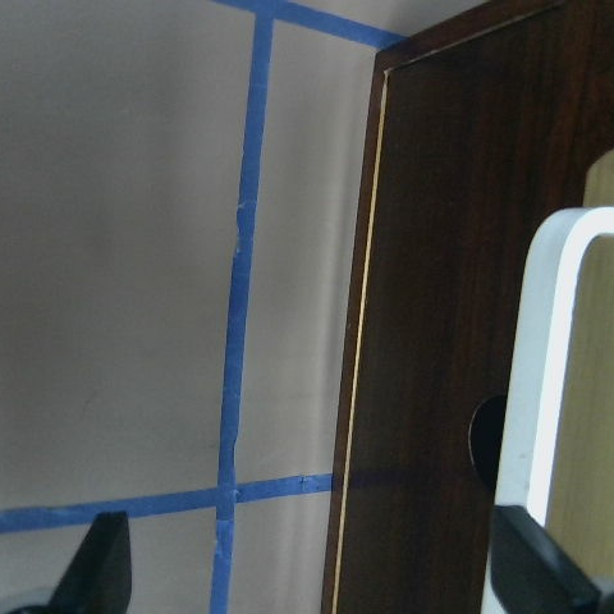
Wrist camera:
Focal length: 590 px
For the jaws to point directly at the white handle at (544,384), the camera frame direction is up.
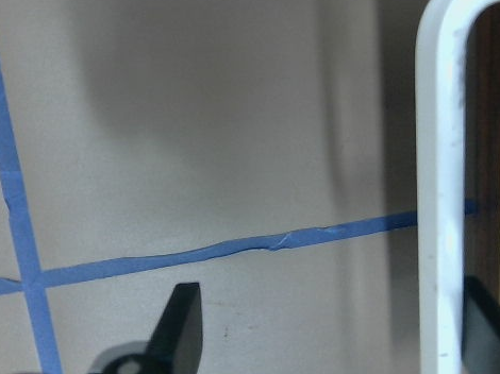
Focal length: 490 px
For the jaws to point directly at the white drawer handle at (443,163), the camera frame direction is up.
